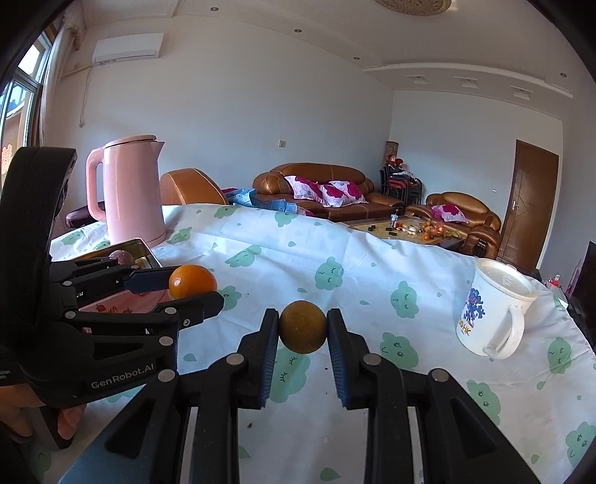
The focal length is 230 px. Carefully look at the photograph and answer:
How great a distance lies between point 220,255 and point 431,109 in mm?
4650

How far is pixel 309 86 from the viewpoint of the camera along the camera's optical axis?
2610 millimetres

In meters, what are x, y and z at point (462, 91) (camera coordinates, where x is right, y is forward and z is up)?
(2.860, 2.458, 2.918)

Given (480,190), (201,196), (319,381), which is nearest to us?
(319,381)

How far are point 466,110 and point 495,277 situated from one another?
14.561ft

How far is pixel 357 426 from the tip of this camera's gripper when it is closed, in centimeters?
10.3

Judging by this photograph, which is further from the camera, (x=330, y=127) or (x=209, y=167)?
(x=330, y=127)

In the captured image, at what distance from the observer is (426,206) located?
3.097 metres

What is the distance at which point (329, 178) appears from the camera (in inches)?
118.51

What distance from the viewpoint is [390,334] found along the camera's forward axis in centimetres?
23.8

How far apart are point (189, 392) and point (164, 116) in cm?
267.3

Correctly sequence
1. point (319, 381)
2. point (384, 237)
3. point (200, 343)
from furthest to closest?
point (384, 237) → point (200, 343) → point (319, 381)

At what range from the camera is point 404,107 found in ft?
11.510

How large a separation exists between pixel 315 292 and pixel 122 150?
42.1 cm

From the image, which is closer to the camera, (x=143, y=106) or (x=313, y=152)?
(x=143, y=106)

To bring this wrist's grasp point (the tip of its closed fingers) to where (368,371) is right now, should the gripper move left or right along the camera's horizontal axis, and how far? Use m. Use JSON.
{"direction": "right", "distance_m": 0.022}

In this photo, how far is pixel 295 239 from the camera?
39.2 cm

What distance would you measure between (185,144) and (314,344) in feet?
8.638

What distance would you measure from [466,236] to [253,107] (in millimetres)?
3045

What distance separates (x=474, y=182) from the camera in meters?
2.905

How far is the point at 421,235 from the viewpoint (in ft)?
5.533

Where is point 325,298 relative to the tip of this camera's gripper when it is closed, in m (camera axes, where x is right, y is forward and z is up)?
(0.031, 0.165, -0.019)

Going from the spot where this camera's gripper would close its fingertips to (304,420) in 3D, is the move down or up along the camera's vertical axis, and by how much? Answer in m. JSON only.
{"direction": "down", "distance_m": 0.088}

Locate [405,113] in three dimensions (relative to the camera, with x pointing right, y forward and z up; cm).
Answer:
(207.8, 353.2, 282.8)

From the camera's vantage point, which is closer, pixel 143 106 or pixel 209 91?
pixel 143 106

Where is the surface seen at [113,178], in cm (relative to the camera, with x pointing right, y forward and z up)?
(-35.7, 30.6, 14.8)

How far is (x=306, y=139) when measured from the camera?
293.9cm
